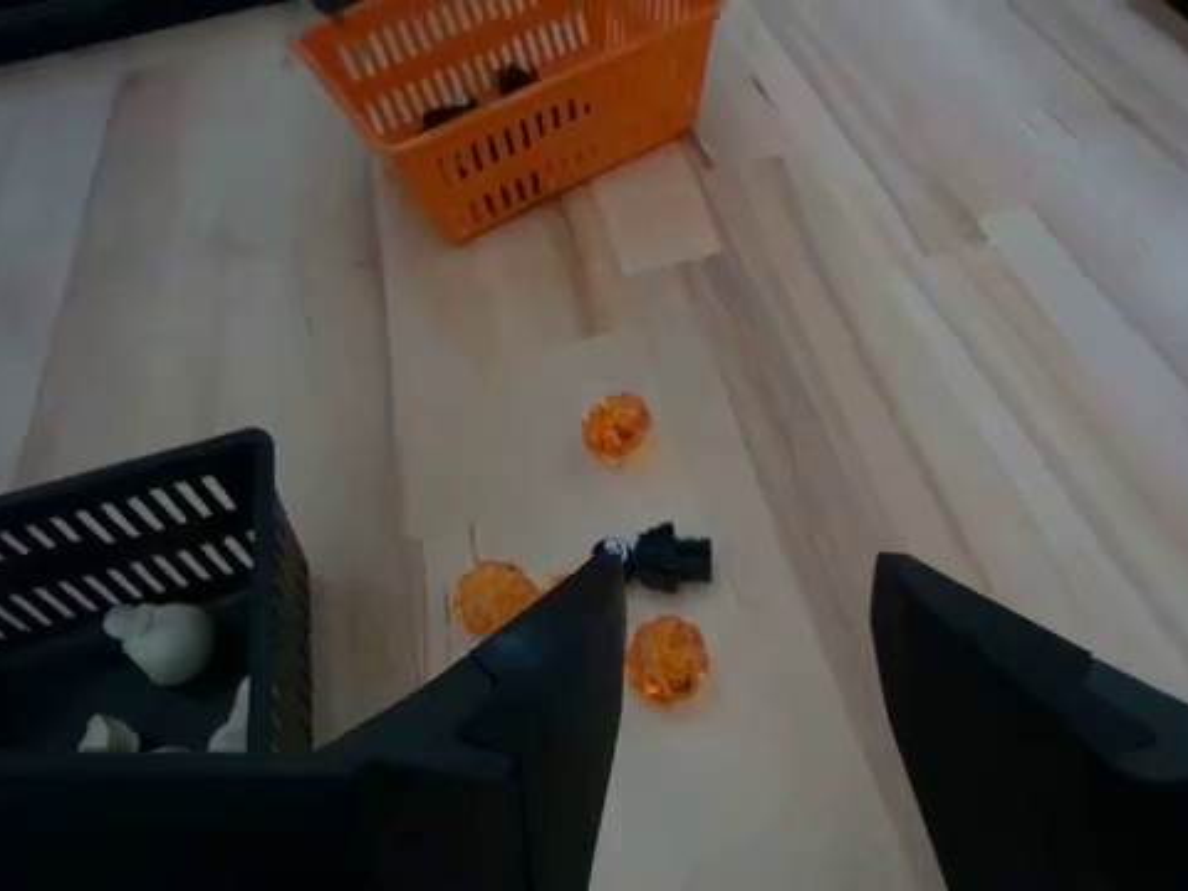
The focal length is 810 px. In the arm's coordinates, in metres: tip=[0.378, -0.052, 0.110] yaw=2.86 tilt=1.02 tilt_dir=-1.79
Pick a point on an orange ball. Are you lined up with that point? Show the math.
Orange ball: at (669, 659)
Where the gripper would land if lowered straight down: (752, 807)
Gap right in the image ≈ -0.021 m
Gap up in the image ≈ 0.036 m
Image right, in the arm's axes = (cos(yaw), sin(yaw)) = (cos(2.86), sin(2.86)) = (-0.961, 0.278)
Image up, in the arm's axes = (-sin(yaw), cos(yaw)) = (-0.278, -0.961)
Move = gap right * image right + gap up * image up = -0.021 * (-0.961, 0.278) + 0.036 * (-0.278, -0.961) = (0.010, -0.040) m
Target = tip + move = (0.378, -0.052) + (0.010, -0.040) = (0.388, -0.092) m
Length of the move = sqrt(0.010^2 + (-0.040)^2) = 0.041 m
Lined up (within 0.02 m)? 0.041 >= 0.02, so no
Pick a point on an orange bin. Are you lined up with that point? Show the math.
Orange bin: at (404, 58)
Where the gripper would land if lowered straight down: (752, 807)
Gap right in the image ≈ -0.138 m
Gap up in the image ≈ 0.307 m
Image right, in the arm's axes = (cos(yaw), sin(yaw)) = (cos(2.86), sin(2.86)) = (-0.961, 0.278)
Image up, in the arm's axes = (-sin(yaw), cos(yaw)) = (-0.278, -0.961)
Move = gap right * image right + gap up * image up = -0.138 * (-0.961, 0.278) + 0.307 * (-0.278, -0.961) = (0.047, -0.333) m
Target = tip + move = (0.378, -0.052) + (0.047, -0.333) = (0.425, -0.385) m
Length of the move = sqrt(0.047^2 + (-0.333)^2) = 0.336 m
Lined up (within 0.02 m)? 0.336 >= 0.02, so no
